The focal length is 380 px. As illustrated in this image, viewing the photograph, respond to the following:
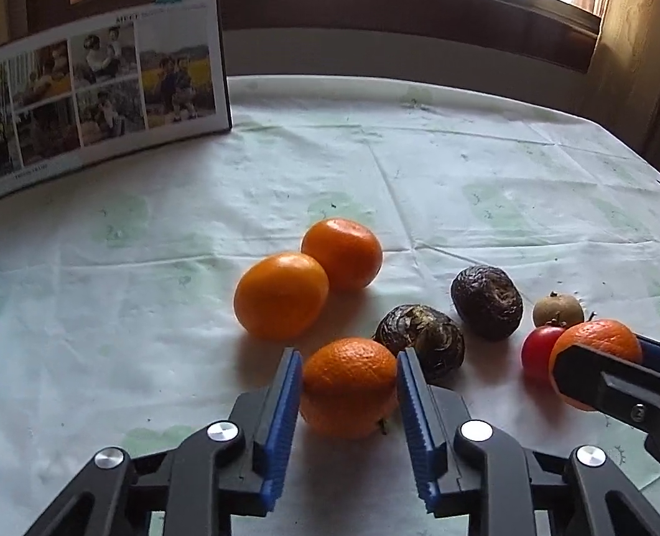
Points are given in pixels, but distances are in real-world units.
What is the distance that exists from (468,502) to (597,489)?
0.089ft

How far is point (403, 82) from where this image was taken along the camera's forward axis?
431 mm

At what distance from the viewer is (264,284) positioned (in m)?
0.158

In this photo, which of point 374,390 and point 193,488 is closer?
point 193,488

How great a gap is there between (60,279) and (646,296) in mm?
390

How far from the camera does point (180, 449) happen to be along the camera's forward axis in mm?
73

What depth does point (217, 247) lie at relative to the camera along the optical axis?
21.9cm

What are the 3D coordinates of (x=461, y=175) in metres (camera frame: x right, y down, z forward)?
(0.111, -0.079, 0.306)

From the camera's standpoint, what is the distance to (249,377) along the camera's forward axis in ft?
0.515

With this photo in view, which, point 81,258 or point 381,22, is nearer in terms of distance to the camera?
point 81,258

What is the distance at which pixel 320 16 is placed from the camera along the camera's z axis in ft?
1.969

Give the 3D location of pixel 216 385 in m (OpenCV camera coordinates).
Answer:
(-0.049, 0.050, 0.153)

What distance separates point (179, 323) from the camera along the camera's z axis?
0.576 feet

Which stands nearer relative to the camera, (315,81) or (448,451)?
(448,451)

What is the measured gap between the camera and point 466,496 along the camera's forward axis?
63mm

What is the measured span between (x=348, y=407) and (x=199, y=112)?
311mm

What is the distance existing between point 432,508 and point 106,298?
0.189 meters

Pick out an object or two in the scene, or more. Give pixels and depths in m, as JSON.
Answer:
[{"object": "photo board", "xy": [89, 100], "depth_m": 0.270}, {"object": "red cherry tomato", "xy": [537, 351], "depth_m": 0.153}, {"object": "table", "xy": [474, 181], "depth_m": 0.299}]
